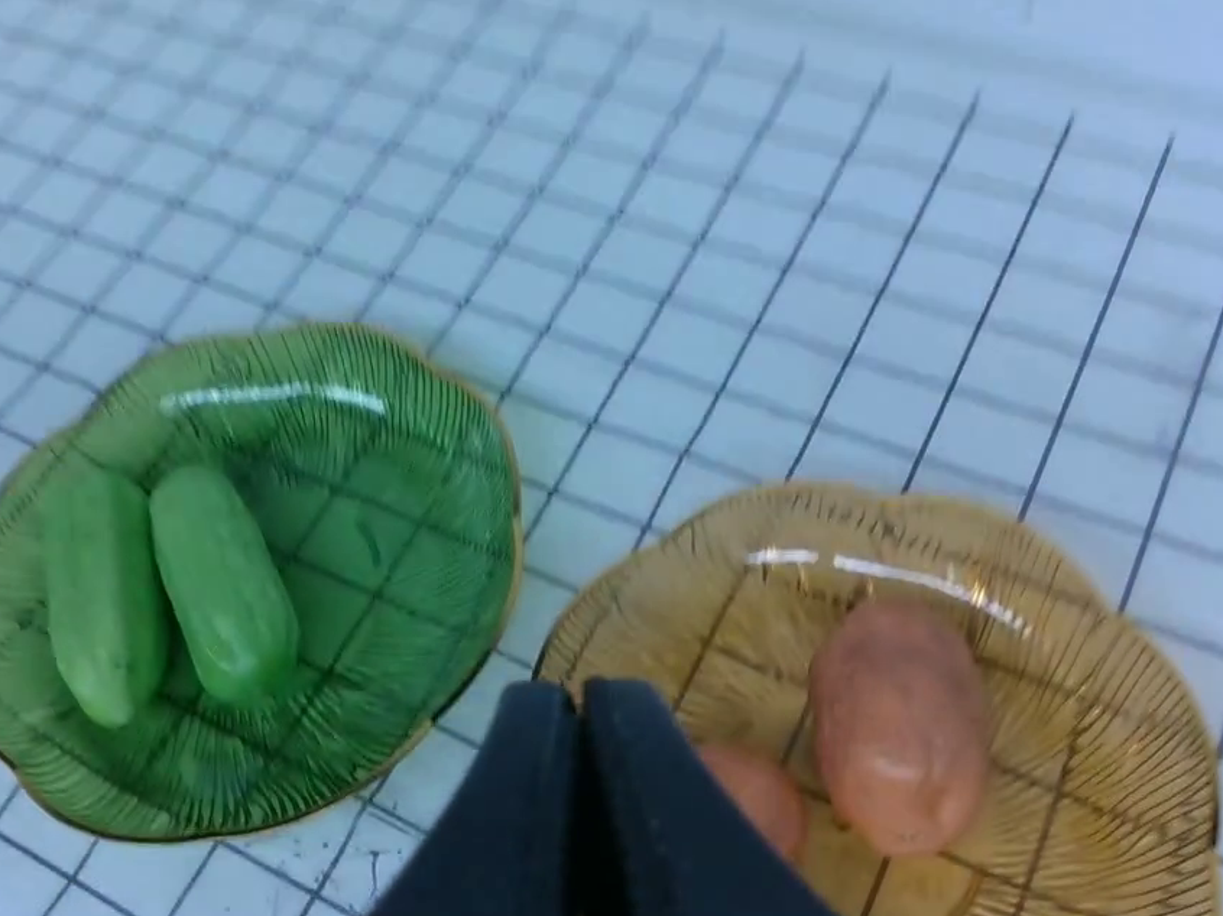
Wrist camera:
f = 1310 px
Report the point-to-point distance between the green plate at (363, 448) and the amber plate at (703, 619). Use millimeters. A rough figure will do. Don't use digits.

One hundred eighty-four millimetres.

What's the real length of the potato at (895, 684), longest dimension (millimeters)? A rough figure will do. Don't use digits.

Ninety millimetres.

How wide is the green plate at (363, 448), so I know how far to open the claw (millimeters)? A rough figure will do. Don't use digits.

Two hundred forty-five millimetres.

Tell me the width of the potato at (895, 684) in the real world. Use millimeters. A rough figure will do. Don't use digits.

Sixty-two millimetres.

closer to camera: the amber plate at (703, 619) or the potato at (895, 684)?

The potato.

